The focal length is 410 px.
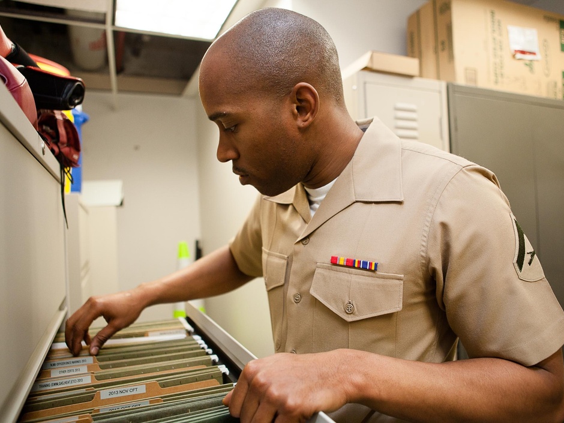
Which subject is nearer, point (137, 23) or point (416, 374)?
point (416, 374)

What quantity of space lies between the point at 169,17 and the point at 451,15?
1402mm

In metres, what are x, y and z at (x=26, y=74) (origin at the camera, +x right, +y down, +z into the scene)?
(-0.55, -0.29, 0.87)

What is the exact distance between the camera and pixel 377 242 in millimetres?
823

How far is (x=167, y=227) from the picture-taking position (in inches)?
138

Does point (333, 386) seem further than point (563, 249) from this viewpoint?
No

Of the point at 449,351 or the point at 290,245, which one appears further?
the point at 290,245

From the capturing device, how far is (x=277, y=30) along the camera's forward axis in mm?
864

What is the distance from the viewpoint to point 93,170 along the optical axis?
327 centimetres

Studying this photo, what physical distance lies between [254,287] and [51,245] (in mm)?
1546

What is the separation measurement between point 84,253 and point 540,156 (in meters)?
2.06

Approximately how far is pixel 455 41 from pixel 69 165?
1.66 m

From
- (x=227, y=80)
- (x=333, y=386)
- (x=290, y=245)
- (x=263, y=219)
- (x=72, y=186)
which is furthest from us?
(x=72, y=186)

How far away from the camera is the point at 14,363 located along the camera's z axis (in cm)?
53

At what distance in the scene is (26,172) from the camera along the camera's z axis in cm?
66

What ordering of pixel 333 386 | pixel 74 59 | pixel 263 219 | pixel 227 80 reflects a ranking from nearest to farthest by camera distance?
pixel 333 386
pixel 227 80
pixel 263 219
pixel 74 59

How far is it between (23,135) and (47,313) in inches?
16.1

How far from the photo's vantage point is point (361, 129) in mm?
1045

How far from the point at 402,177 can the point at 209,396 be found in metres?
0.56

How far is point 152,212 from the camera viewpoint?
3.44 m

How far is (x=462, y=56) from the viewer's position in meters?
1.83

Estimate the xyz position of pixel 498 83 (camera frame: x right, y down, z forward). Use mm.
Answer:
(1009, -596, 1895)

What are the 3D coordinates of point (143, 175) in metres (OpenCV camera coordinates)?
(-1.17, -0.30, 3.42)
